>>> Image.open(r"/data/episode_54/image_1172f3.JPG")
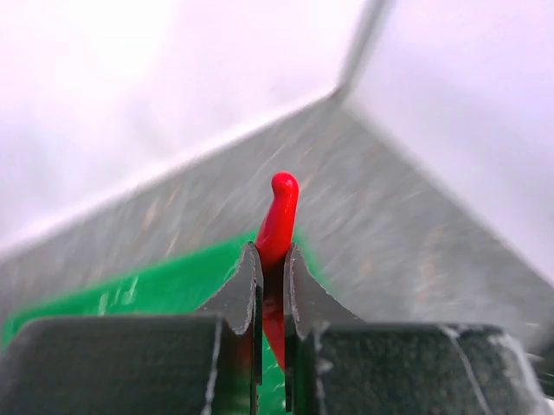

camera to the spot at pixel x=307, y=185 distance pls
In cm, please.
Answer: 64
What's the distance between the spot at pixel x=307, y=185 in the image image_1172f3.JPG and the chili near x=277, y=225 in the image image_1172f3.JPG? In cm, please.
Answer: 51
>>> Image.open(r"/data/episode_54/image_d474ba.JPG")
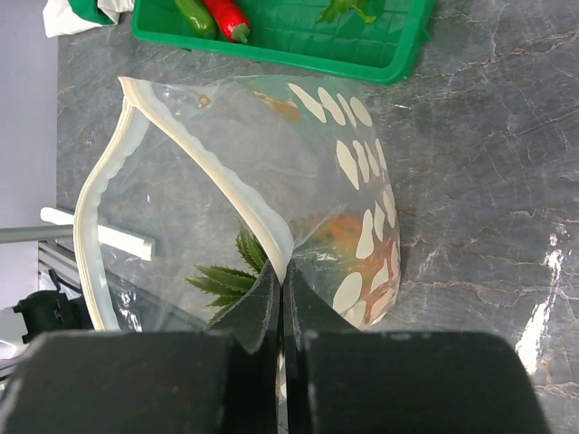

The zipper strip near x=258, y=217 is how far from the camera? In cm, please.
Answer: 12
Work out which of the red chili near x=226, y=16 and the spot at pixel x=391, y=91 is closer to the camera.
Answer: spot at pixel x=391, y=91
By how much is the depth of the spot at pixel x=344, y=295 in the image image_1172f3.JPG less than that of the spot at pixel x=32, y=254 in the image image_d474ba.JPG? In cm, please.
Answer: 27
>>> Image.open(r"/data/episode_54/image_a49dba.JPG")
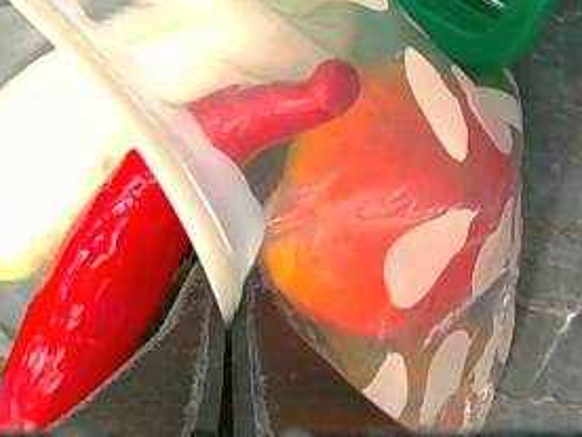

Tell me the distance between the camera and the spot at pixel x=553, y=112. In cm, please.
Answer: 33
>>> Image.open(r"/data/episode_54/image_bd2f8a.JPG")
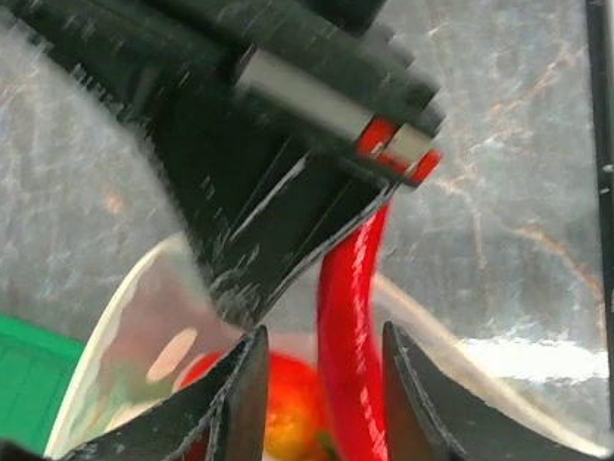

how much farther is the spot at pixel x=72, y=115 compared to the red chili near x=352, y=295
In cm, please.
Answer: 32
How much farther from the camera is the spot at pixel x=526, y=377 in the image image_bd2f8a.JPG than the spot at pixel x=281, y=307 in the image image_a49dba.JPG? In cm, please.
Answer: 26
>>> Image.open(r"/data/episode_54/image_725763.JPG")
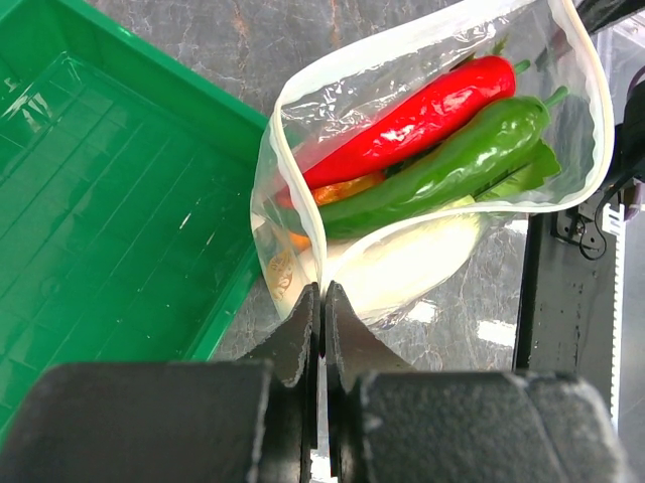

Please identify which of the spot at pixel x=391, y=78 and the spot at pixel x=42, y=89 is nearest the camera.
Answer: spot at pixel x=391, y=78
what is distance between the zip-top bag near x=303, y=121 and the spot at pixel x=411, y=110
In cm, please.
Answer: 6
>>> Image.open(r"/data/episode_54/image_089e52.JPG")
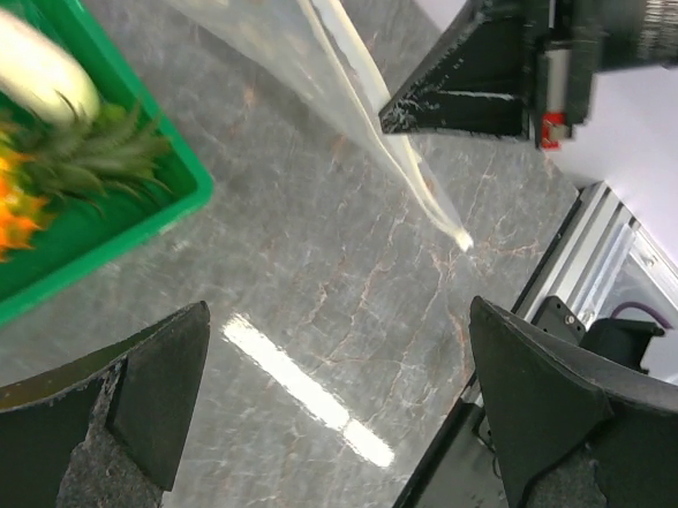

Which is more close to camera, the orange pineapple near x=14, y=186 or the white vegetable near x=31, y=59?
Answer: orange pineapple
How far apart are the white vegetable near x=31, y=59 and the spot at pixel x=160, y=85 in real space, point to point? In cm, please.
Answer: 11
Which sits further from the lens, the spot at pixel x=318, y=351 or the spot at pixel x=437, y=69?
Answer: spot at pixel x=318, y=351
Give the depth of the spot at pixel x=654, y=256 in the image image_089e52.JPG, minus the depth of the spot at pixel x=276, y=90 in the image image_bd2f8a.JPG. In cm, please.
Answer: 53
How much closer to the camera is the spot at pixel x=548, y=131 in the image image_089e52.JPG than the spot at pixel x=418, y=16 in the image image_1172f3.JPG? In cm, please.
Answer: 39
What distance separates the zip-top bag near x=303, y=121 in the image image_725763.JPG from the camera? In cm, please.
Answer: 17
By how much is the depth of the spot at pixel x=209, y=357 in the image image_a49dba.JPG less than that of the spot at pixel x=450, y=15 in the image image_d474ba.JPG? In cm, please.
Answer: 20
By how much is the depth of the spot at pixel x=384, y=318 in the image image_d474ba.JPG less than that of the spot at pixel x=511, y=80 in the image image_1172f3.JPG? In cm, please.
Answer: 19
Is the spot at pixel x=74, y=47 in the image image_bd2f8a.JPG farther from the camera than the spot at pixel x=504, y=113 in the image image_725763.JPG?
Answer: no
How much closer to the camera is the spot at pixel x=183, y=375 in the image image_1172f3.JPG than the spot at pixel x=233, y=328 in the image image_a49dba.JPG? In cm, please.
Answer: 8
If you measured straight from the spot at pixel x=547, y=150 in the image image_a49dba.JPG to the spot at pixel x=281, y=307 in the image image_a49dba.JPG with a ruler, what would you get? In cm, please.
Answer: 24
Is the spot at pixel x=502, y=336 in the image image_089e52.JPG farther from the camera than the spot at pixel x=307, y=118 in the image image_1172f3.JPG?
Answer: no
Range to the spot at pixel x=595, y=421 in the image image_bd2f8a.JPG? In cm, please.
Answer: 37
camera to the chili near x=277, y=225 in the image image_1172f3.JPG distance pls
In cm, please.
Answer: 13
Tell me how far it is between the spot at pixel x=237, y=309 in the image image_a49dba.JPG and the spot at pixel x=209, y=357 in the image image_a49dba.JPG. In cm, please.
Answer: 2
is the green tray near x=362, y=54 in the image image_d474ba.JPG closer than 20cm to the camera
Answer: no
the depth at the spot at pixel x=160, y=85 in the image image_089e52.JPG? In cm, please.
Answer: 41
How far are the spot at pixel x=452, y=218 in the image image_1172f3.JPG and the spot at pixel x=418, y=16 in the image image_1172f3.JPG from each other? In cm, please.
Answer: 38
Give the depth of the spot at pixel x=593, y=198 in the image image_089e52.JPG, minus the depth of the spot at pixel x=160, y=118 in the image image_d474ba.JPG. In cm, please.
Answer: 49
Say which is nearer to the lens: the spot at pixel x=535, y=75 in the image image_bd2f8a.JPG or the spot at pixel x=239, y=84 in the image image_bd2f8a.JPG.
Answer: spot at pixel x=239, y=84 in the image image_bd2f8a.JPG
